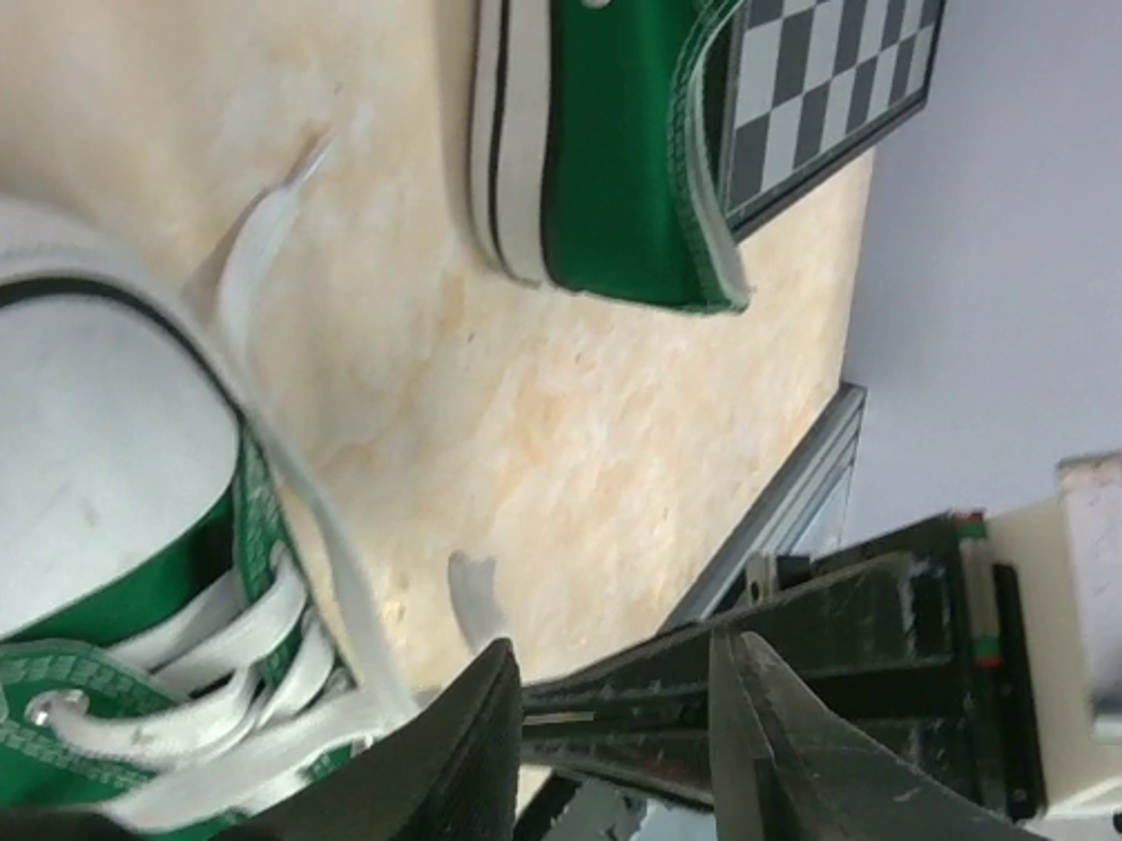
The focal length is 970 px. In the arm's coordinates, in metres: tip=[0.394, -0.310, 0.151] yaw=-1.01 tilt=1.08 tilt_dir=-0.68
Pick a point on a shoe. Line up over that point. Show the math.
Shoe: at (601, 224)
Where the gripper would land: (239, 512)
Error right in the image ≈ 0.140 m
Error up in the image ≈ 0.021 m
Image right, in the arm's axes = (cos(yaw), sin(yaw)) = (cos(-1.01), sin(-1.01)) = (0.532, -0.847)
Image up, in the arm's axes = (-sin(yaw), cos(yaw)) = (0.847, 0.532)
Move = error right * image right + error up * image up = 0.140 * (0.532, -0.847) + 0.021 * (0.847, 0.532) = (0.092, -0.107) m
Target = tip + move = (0.394, -0.310) + (0.092, -0.107) = (0.486, -0.417) m
Distance to move = sqrt(0.092^2 + (-0.107)^2) = 0.141 m
Lined up to begin with (within 0.02 m)? 0.141 >= 0.02, so no
